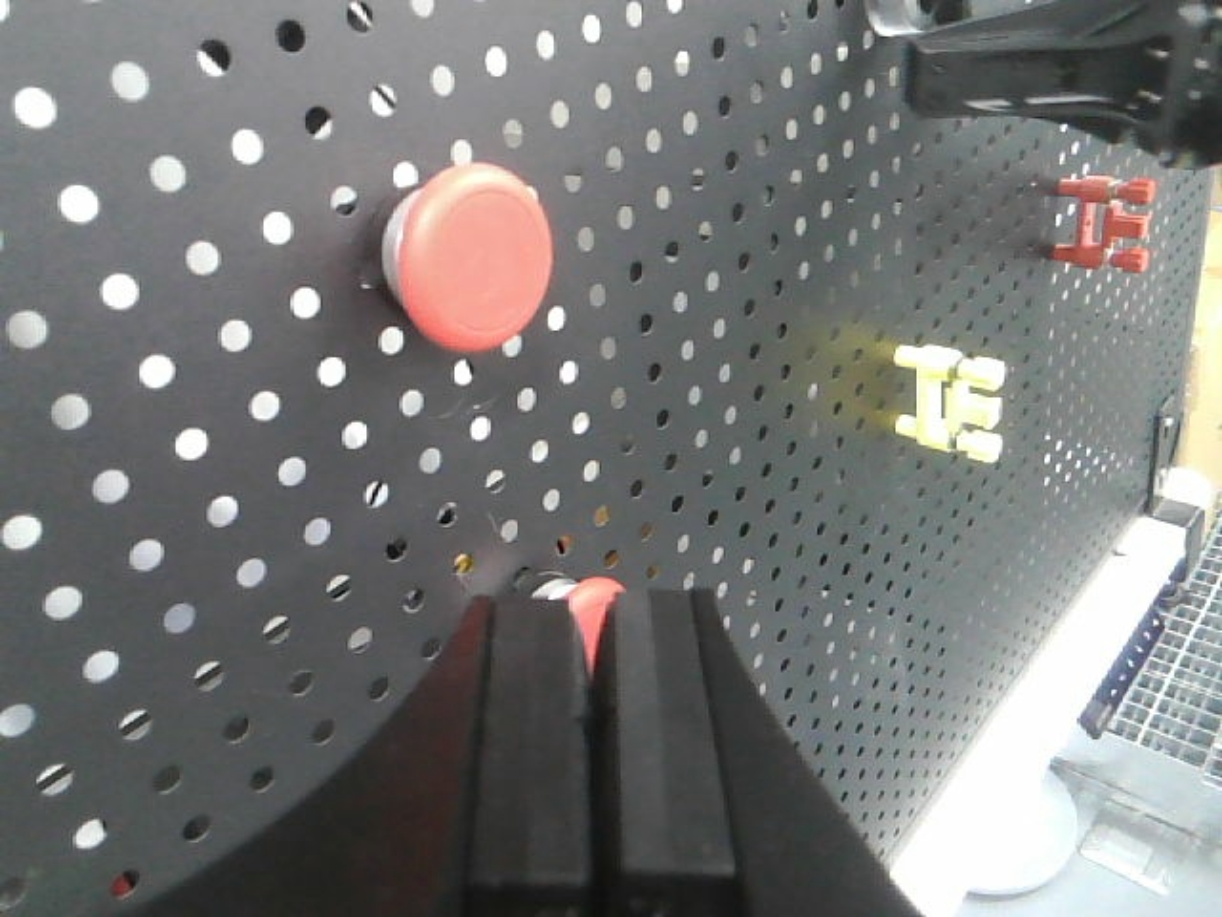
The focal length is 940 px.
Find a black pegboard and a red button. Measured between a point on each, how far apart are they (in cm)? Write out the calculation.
Black pegboard: pixel (193, 480), depth ≈ 19.1 cm
Red button: pixel (468, 255), depth ≈ 19.8 cm
Gap in the image plane ≈ 7.2 cm
Depth gap = 19.8 - 19.1 = 0.7 cm
Distance = √(gap in the image plane² + depth gap²) = √(7.2² + 0.7²) = 7.2 cm
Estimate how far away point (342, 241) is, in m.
0.204
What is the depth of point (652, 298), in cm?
27.9
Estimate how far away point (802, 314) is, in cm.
34.1
